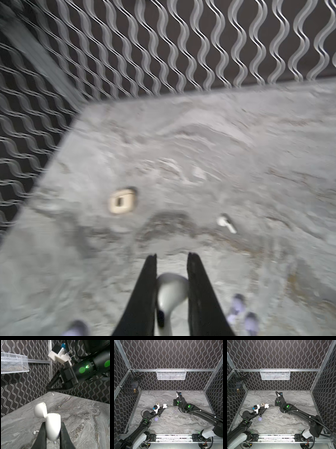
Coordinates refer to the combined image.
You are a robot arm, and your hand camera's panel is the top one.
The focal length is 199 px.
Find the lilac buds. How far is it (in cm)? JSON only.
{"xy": [237, 306], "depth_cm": 27.5}
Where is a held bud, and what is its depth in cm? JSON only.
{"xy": [171, 288], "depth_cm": 8.7}
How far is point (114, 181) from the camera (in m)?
0.478
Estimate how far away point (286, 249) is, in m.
0.295
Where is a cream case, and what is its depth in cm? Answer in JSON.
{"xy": [122, 201], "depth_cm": 41.1}
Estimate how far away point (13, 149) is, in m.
0.575
